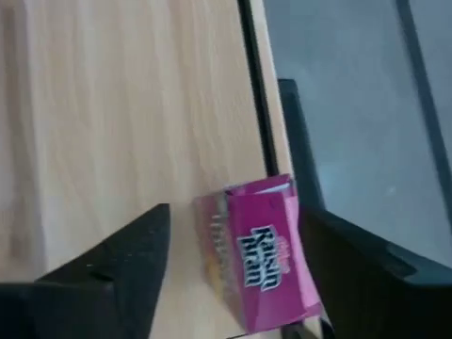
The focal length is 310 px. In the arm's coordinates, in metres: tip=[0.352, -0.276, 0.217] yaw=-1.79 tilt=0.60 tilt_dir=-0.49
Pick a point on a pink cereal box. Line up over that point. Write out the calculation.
Pink cereal box: at (262, 250)
Going straight down, the gripper lands at: (190, 229)
Offset right in the picture ≈ 0.021 m
Offset up in the picture ≈ -0.012 m
Picture right, in the arm's axes = (cos(yaw), sin(yaw)) = (cos(-1.79), sin(-1.79)) = (-0.217, -0.976)
Picture up, in the arm's axes = (-sin(yaw), cos(yaw)) = (0.976, -0.217)
Move = offset right × picture right + offset up × picture up = 0.021 × (-0.217, -0.976) + (-0.012) × (0.976, -0.217) = (-0.016, -0.018) m
Goal = tip + move = (0.352, -0.276) + (-0.016, -0.018) = (0.336, -0.294) m
Distance to move = √((-0.016)² + (-0.018)²) = 0.024 m
Lined up already (within 0.02 m)? 0.024 ≥ 0.02, so no
